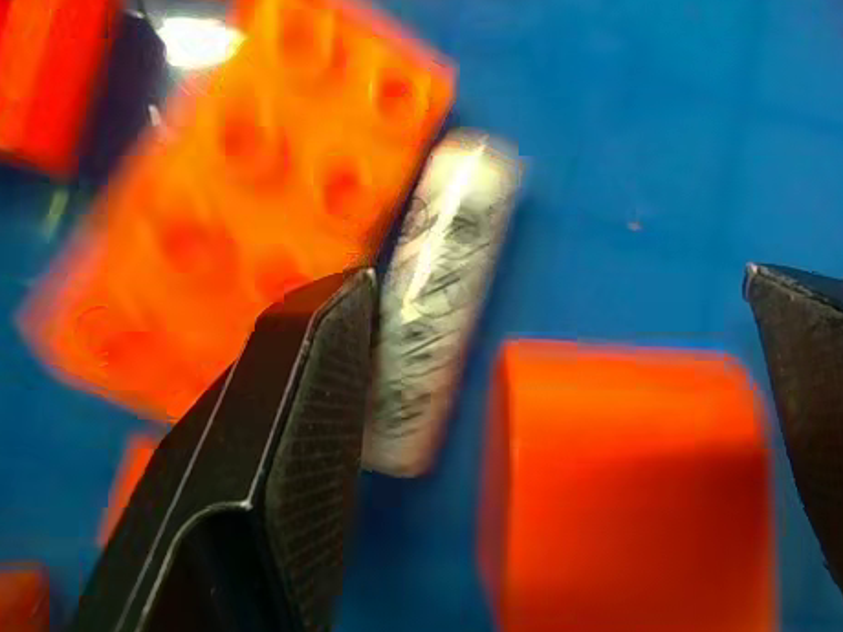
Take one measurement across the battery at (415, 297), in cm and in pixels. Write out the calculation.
True size ≈ 1.5 cm
Edge pixels: (381, 287), (477, 317)
Size in pixels = √((477 - 381)² + (317 - 287)²) = 101 px
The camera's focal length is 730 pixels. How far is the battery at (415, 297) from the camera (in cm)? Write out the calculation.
Depth = focal length × true size / size in pixels = 730 × 1.5 / 101 = 10.8 cm
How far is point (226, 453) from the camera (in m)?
0.06
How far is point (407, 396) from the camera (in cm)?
10.2
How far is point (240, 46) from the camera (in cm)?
10.0
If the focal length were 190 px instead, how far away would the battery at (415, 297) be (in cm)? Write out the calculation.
Depth = focal length × true size / size in pixels = 190 × 1.5 / 101 = 2.8 cm
